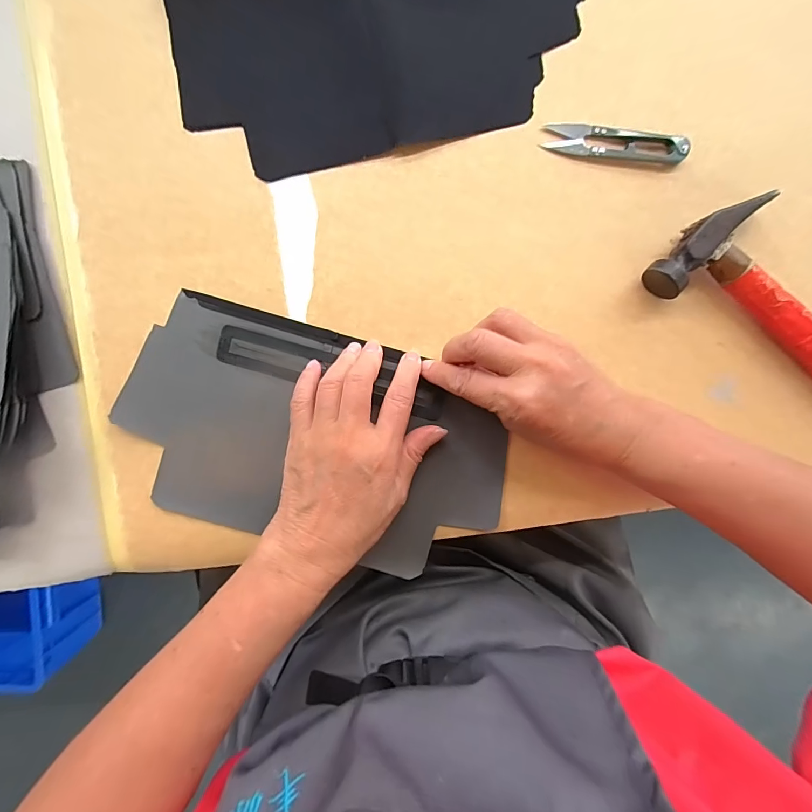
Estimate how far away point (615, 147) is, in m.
0.299
